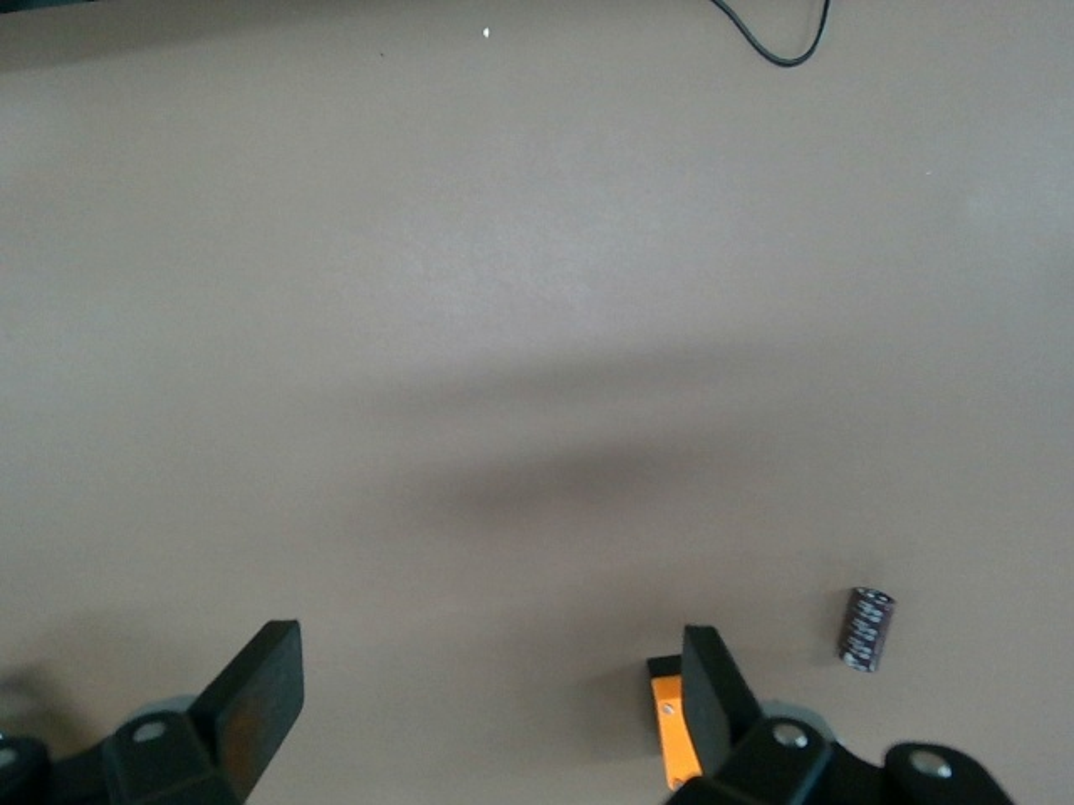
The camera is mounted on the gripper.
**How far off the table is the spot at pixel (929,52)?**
It's 0 millimeters up.

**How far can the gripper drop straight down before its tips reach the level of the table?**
I'd estimate 368 millimeters.

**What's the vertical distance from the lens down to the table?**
It's 521 millimeters up.

